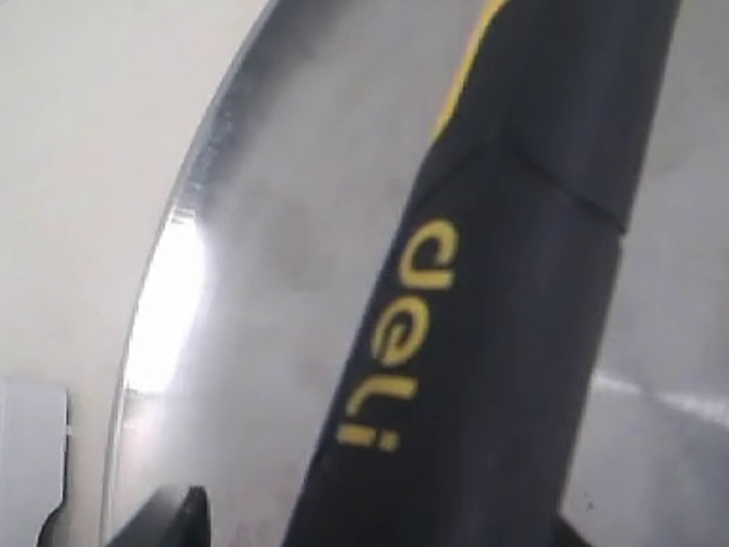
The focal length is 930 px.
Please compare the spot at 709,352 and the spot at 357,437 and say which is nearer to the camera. the spot at 357,437
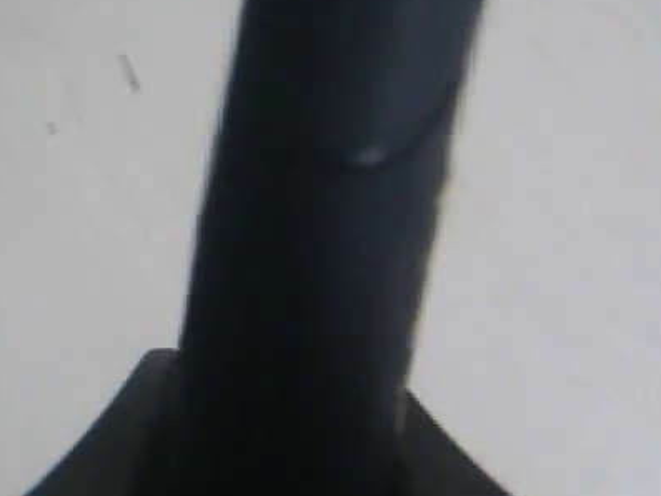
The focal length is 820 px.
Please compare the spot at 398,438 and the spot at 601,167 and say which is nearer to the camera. the spot at 398,438
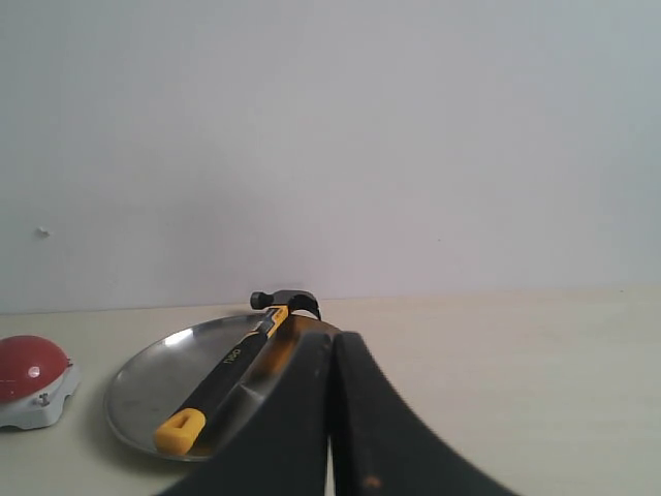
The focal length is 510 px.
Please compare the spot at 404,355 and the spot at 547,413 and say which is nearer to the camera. the spot at 547,413
